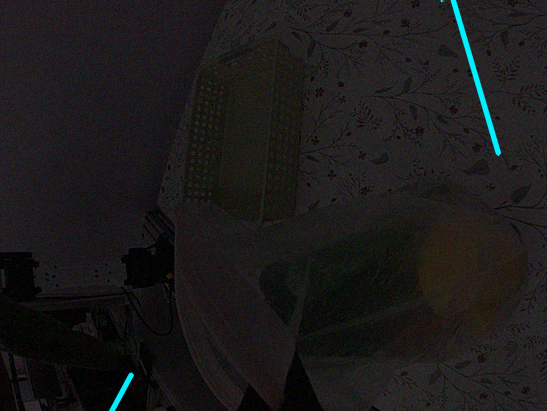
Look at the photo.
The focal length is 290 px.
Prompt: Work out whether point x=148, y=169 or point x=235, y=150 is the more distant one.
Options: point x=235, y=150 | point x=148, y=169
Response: point x=148, y=169

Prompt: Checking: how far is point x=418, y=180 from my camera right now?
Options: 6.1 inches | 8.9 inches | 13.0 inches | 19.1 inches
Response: 13.0 inches

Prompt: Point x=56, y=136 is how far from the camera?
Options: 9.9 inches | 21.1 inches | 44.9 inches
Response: 21.1 inches

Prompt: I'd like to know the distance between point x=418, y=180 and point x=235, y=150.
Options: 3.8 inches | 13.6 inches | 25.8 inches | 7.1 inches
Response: 13.6 inches

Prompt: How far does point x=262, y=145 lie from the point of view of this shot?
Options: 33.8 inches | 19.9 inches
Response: 19.9 inches

